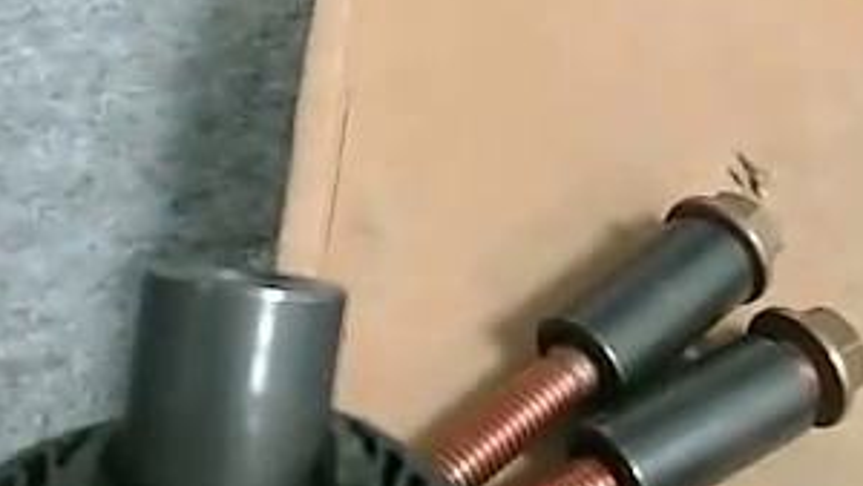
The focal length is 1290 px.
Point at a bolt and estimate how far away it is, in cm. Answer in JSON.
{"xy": [703, 266], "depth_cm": 20.2}
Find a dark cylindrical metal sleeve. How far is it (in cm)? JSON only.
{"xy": [220, 450], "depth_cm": 10.2}
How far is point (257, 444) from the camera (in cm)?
10.2
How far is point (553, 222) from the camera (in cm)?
22.4
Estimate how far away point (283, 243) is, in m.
0.172
